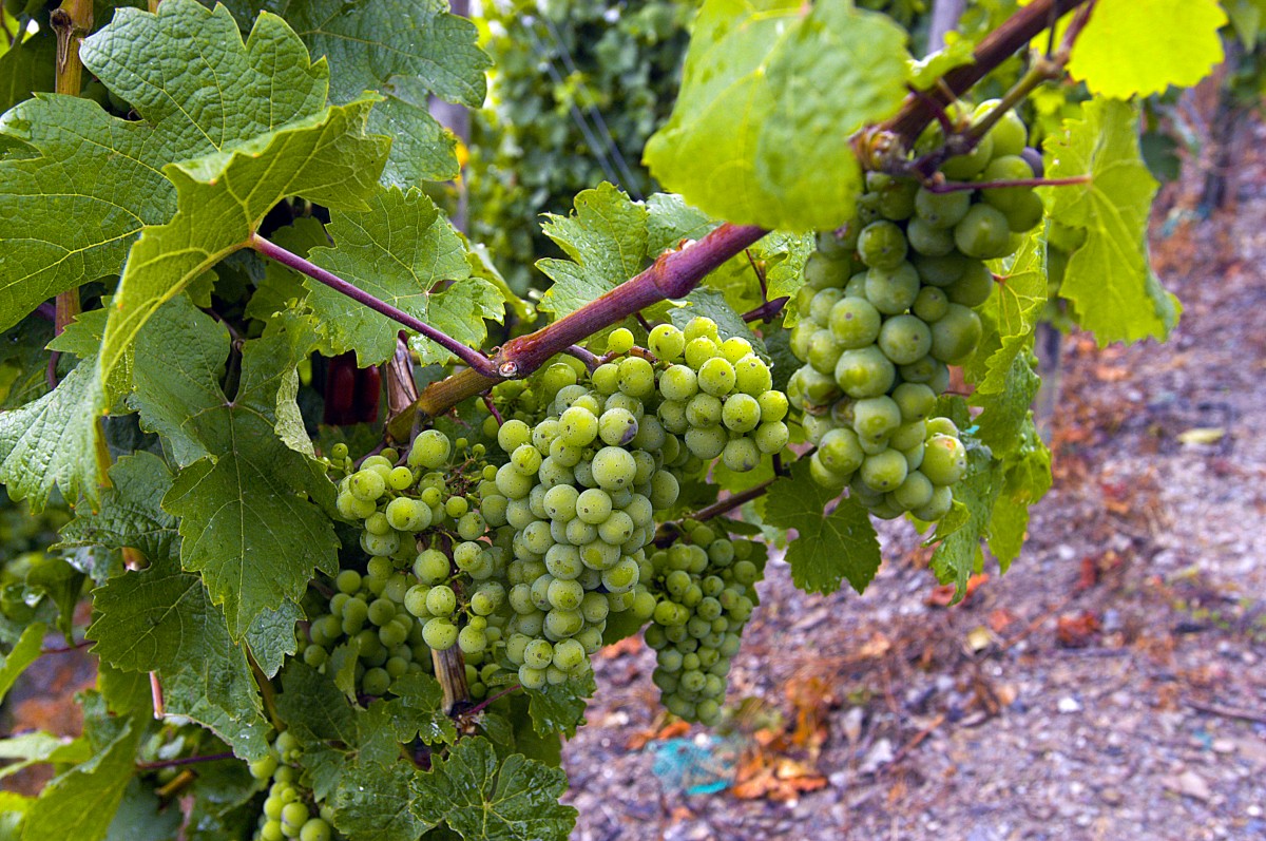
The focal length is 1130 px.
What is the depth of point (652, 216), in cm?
58.0
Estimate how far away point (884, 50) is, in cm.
32.2
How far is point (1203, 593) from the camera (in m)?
1.626
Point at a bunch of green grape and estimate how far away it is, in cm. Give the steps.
Position in the image: (905, 323)
Endpoints: (852, 494), (989, 102)
Size in the image = √((989 - 852)² + (494 - 102)²) = 415 px
Actual size ≈ 13.8 cm
Depth = focal length · actual size / size in the image = 1130 · 13.8 / 415 = 37.6 cm
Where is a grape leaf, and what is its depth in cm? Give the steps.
Position in the image: (234, 463)
Endpoints: (181, 297), (280, 606)
Size in the image = √((280 - 181)² + (606 - 297)²) = 324 px
Actual size ≈ 14.3 cm
Depth = focal length · actual size / size in the image = 1130 · 14.3 / 324 = 49.9 cm
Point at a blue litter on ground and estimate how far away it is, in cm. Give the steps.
Position in the image: (695, 764)
Endpoints: (651, 765), (736, 763)
Size in the image = √((736 - 651)² + (765 - 763)²) = 85 px
Actual size ≈ 12.0 cm
Depth = focal length · actual size / size in the image = 1130 · 12.0 / 85 = 159.5 cm
